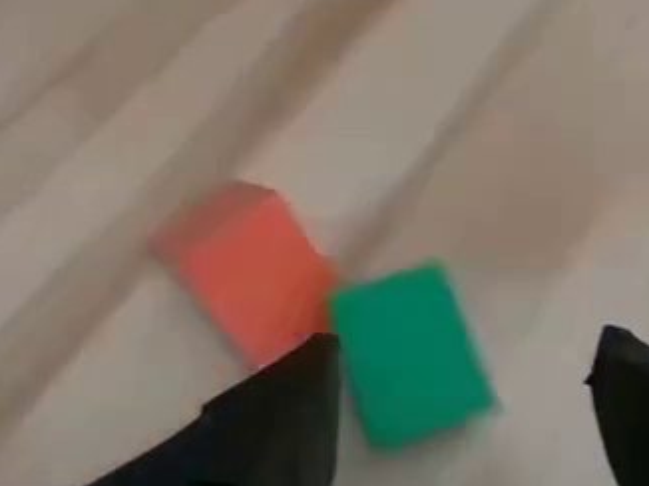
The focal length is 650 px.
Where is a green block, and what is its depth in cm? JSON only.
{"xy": [407, 359], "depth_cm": 14.7}
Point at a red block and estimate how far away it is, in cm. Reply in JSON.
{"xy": [245, 265], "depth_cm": 15.3}
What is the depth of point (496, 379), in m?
0.17
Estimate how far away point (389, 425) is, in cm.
14.0
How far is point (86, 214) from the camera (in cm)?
18.5
